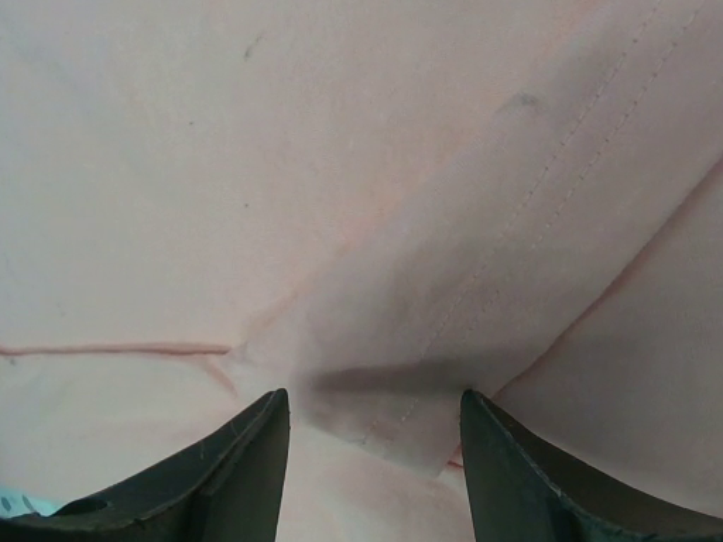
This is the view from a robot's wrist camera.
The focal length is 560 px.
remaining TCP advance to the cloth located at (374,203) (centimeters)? about 5.0 centimeters
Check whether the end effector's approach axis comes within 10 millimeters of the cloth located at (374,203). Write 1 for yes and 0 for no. 0
